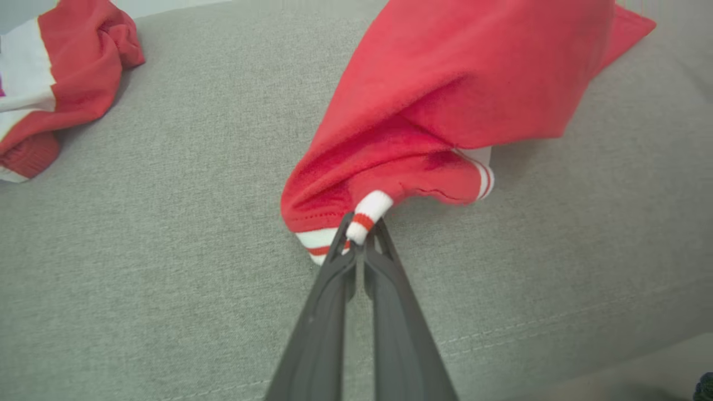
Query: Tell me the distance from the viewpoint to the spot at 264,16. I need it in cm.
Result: 29 cm
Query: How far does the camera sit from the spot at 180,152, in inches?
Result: 7 in
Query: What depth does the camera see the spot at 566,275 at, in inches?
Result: 6 in
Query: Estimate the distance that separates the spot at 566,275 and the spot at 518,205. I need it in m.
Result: 0.05 m
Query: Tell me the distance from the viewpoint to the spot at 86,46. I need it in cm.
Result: 20 cm
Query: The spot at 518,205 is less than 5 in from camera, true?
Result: nope
